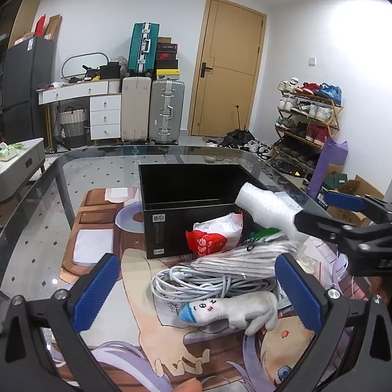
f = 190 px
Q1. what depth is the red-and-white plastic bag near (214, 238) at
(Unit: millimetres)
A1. Its depth is about 183mm.

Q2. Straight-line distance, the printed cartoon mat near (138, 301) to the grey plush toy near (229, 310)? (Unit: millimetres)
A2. Straight line: 93mm.

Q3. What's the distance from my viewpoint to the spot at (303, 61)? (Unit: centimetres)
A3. 143.6cm from the camera.

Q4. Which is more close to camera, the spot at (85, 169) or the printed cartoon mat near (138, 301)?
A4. Closer: the printed cartoon mat near (138, 301)

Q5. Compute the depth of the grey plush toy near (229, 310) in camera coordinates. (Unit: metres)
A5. Estimated at 0.141m.

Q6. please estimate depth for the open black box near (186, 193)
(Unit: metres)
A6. Maybe 0.320m.

